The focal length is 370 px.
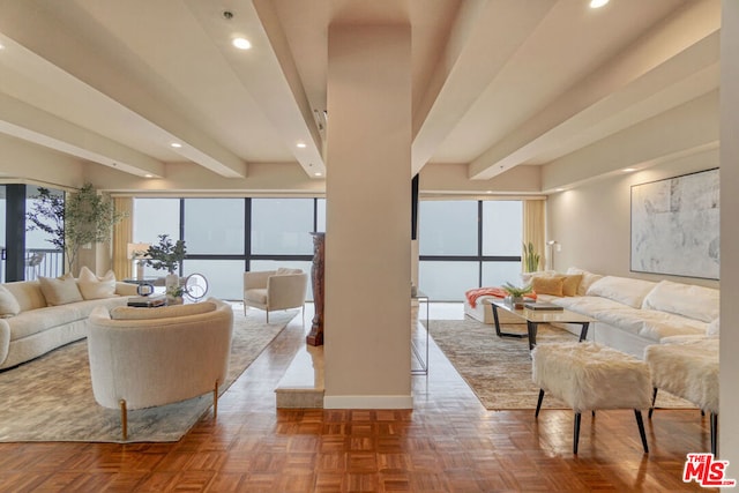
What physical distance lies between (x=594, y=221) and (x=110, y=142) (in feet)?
25.7

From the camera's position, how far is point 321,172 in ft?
22.3

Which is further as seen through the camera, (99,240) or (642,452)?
(99,240)

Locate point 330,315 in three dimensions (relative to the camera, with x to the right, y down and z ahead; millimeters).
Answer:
(-298, 534, 2832)

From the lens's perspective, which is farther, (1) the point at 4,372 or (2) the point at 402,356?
(1) the point at 4,372

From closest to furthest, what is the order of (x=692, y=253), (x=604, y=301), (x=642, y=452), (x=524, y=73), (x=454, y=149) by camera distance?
(x=642, y=452)
(x=524, y=73)
(x=692, y=253)
(x=604, y=301)
(x=454, y=149)

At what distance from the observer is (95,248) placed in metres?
7.23

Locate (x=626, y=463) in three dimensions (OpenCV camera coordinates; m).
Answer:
(1.50, 1.27, 2.15)

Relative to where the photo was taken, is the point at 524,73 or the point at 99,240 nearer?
the point at 524,73

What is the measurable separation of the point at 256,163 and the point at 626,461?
7.00m

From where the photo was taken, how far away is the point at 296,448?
2.28m

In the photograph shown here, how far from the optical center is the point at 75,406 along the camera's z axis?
2.81m

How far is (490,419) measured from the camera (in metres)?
2.67

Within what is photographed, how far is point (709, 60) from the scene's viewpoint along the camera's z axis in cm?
255

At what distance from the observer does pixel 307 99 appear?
4.22 metres

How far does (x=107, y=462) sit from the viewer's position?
2.12 m

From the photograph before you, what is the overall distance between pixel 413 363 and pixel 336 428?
62.4 inches

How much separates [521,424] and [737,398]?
1698 millimetres

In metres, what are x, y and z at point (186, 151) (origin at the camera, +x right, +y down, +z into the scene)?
(-2.68, -1.38, 5.37)

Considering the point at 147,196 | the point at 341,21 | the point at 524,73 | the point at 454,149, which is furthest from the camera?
the point at 147,196

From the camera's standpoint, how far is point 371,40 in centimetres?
287

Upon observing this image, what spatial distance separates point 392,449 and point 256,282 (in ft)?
15.6

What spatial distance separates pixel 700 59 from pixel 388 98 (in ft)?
7.13
